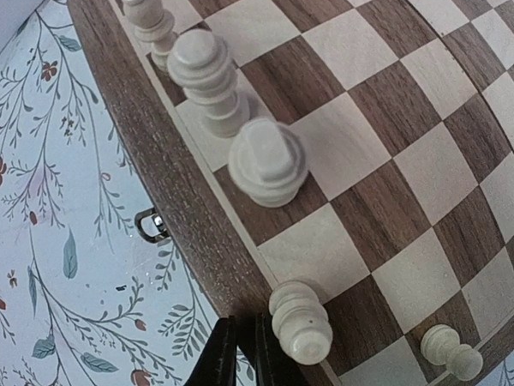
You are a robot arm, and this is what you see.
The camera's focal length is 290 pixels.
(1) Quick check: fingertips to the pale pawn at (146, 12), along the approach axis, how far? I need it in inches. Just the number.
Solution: 1.2
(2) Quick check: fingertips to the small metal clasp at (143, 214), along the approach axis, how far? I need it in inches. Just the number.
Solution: 1.6
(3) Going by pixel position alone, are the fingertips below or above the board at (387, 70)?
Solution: Below
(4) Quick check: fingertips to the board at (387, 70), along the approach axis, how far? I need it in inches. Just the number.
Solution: 1.9
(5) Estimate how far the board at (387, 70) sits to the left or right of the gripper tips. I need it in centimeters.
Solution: right: 5.8
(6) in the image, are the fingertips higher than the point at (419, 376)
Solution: Yes
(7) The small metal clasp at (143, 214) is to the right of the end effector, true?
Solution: No
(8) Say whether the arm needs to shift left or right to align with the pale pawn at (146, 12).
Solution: left
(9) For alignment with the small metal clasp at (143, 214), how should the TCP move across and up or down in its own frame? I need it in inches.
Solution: left: 1.7, up: 0.8
